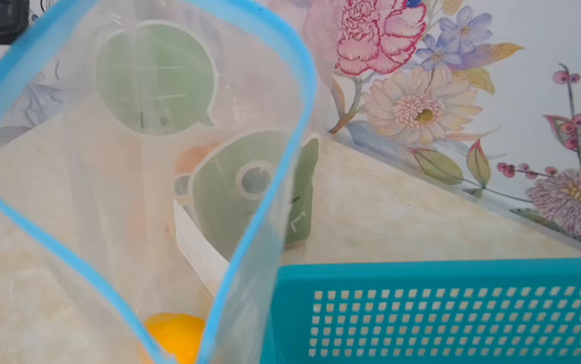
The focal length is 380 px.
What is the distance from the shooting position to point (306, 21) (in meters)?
0.341

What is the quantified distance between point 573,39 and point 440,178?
205mm

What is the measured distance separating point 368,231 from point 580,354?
0.648ft

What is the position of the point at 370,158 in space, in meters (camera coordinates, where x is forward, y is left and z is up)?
(0.588, -0.105, 0.033)

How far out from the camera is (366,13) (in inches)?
20.54

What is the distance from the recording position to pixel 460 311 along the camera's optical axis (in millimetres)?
352

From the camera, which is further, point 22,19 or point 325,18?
point 325,18

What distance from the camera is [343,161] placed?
0.582 m

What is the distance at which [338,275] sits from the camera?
1.035 feet

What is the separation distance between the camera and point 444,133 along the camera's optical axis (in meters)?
0.559

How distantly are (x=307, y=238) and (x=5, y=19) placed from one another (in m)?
0.398

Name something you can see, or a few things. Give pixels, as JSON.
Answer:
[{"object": "zip-top bag", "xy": [110, 206]}]

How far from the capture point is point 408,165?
0.612 meters

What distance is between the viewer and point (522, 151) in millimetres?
524

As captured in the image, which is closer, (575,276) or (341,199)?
(575,276)

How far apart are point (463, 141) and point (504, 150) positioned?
0.042 m

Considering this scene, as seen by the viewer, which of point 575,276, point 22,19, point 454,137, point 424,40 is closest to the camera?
point 22,19

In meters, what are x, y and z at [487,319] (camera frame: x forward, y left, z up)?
(0.361, -0.153, -0.105)
